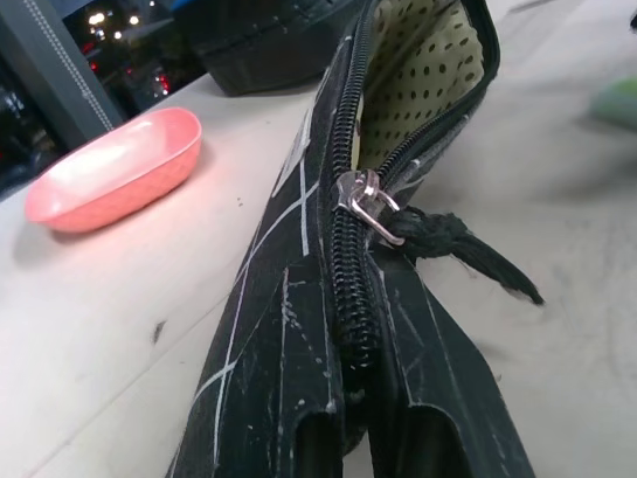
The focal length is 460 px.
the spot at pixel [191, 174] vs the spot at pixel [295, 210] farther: the spot at pixel [191, 174]
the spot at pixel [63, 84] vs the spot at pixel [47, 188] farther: the spot at pixel [63, 84]
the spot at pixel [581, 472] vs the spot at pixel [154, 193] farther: the spot at pixel [154, 193]
